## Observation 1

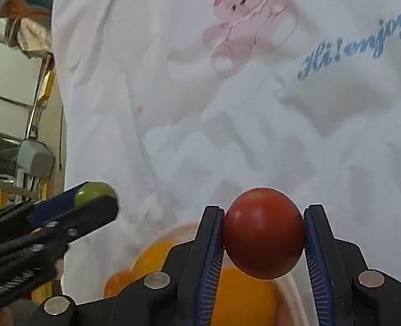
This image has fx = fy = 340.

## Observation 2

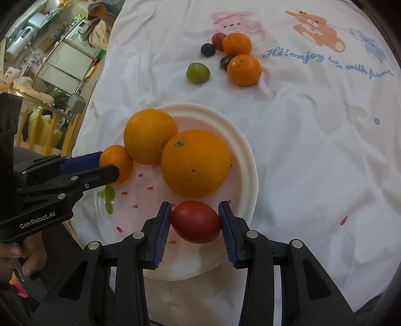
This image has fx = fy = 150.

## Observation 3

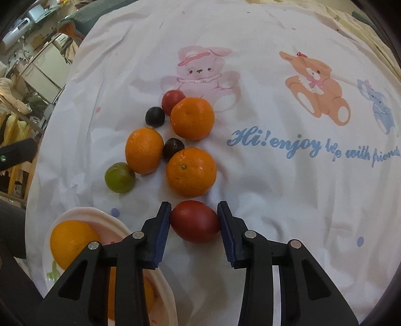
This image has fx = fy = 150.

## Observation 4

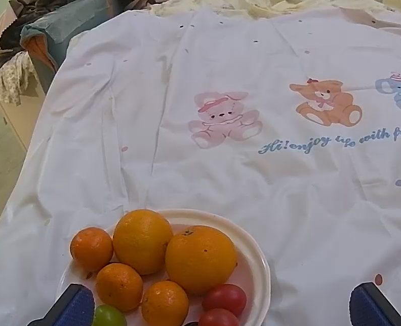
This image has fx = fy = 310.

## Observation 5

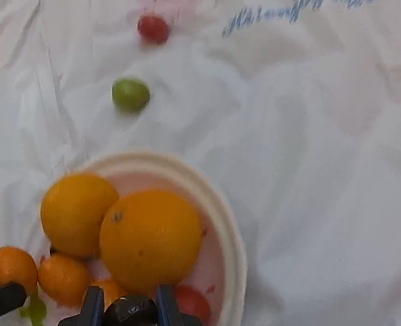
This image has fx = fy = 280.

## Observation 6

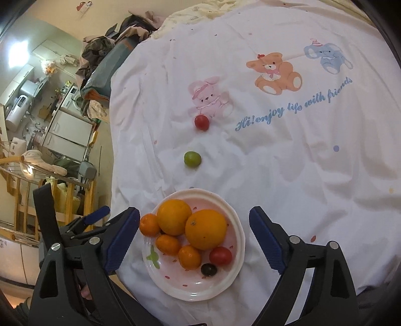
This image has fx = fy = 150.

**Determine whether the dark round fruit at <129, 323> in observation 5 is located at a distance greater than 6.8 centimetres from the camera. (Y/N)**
Y

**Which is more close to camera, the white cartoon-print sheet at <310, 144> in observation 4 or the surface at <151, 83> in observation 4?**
the white cartoon-print sheet at <310, 144> in observation 4

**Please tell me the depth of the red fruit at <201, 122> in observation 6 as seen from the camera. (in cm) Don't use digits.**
thirty-one centimetres

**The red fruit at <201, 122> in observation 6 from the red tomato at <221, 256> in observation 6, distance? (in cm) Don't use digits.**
twenty-five centimetres

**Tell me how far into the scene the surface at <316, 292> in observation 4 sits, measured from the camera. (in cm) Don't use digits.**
twenty-three centimetres

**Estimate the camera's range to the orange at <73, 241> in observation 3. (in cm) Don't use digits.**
ten centimetres

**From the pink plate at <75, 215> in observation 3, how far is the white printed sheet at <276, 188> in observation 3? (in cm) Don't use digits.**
twenty-one centimetres

